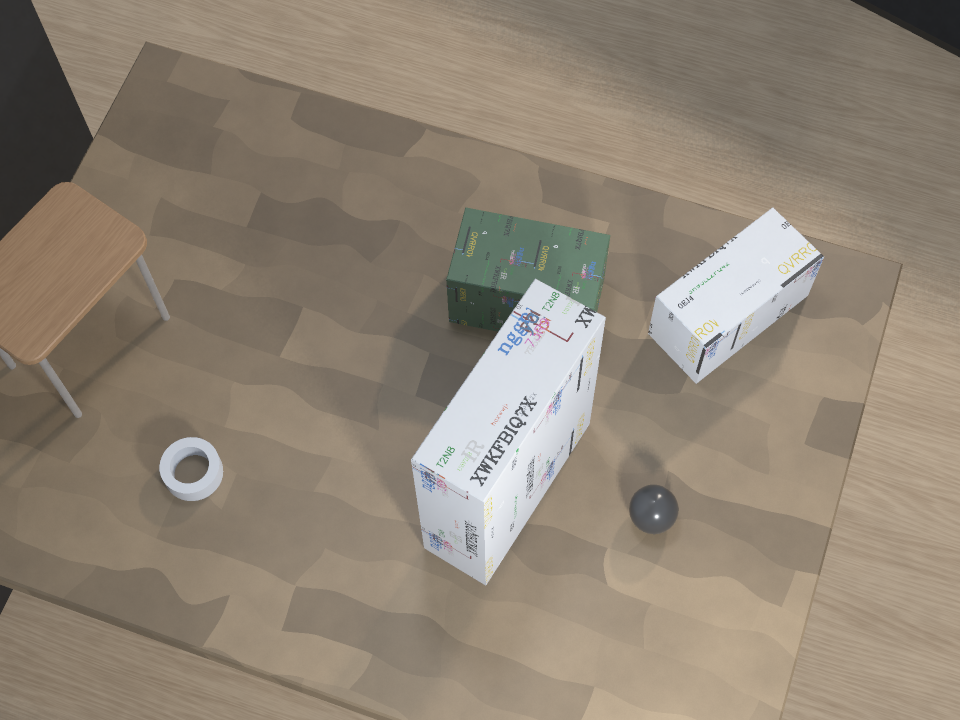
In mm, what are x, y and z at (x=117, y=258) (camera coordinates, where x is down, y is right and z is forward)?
(-80, -284, 1169)

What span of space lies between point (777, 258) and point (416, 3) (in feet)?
3.657

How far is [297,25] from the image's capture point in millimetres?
2184

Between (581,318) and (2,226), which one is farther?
(2,226)

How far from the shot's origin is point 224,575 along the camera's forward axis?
1200mm

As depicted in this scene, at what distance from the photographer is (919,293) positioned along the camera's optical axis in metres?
1.992

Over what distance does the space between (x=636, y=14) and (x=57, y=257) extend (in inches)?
48.65

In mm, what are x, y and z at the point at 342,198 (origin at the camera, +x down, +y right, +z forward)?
(-146, -124, 1344)

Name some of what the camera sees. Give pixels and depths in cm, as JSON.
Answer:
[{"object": "ball", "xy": [653, 509], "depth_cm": 117.9}]

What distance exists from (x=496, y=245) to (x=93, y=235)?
1.061 ft

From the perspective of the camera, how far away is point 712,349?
1.214 m

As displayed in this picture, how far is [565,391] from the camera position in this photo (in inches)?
42.19

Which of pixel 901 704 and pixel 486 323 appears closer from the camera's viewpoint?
pixel 486 323

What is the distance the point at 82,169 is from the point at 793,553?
71.6 cm

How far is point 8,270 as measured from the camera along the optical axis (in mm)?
1166

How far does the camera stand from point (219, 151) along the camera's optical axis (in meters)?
1.366

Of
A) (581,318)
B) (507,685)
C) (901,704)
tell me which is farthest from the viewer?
(901,704)

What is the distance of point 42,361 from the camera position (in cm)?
115.5
